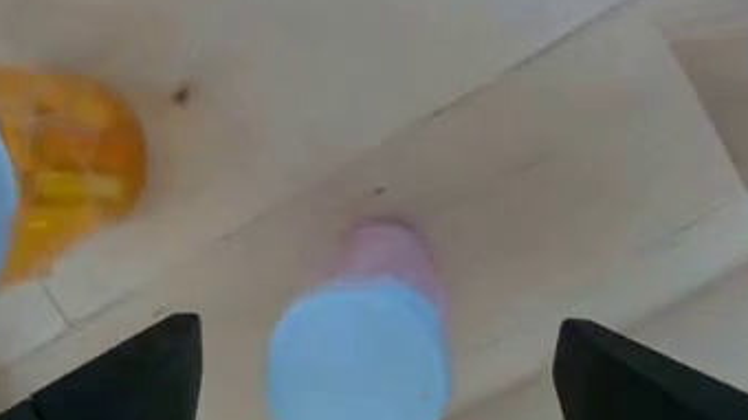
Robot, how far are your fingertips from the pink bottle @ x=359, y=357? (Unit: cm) 1.1
